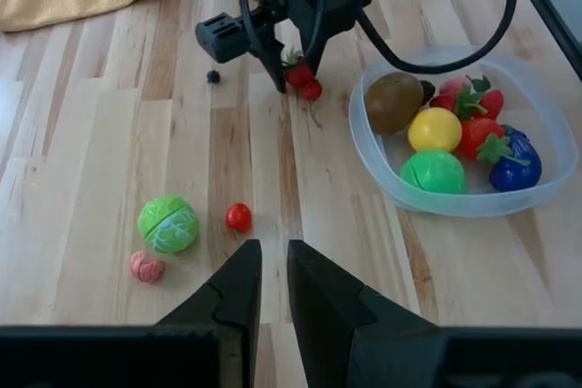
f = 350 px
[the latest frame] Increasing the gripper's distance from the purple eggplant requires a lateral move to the left.
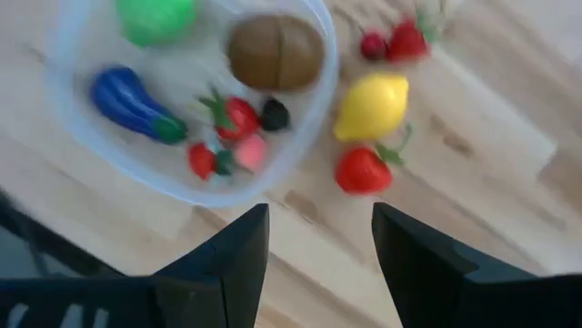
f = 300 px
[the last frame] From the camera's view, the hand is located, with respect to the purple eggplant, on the right.
